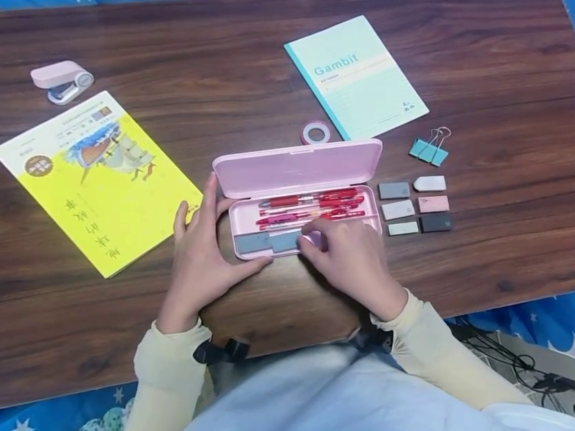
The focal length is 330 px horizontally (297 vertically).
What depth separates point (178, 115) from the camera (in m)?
0.503

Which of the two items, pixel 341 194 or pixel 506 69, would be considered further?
pixel 506 69

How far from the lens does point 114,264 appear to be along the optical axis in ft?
1.467

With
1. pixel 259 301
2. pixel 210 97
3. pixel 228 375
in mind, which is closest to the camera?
pixel 259 301

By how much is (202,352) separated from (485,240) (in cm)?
41.2

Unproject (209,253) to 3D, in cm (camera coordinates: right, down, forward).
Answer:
(-9.1, 4.9, 39.8)

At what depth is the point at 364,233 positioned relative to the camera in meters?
0.372

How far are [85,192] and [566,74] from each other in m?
0.780

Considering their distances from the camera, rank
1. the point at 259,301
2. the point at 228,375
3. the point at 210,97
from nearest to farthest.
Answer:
the point at 259,301 → the point at 210,97 → the point at 228,375

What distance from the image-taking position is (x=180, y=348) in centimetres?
37.7

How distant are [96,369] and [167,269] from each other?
0.507ft

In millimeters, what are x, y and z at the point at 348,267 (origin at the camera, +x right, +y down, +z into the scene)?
(68, 65, 366)

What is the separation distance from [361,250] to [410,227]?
0.458 ft

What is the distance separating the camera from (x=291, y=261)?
0.462m

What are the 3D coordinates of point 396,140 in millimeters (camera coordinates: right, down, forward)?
(167, -128, 497)

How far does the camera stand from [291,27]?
0.533 m

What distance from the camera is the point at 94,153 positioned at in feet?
1.564

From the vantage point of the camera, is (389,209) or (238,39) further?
(238,39)

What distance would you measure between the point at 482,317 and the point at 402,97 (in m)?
0.792

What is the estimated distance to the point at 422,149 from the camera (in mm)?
479

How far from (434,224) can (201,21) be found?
49.8cm

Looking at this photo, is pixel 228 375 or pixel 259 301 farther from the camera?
pixel 228 375

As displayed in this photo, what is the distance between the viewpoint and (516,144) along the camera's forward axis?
493 mm
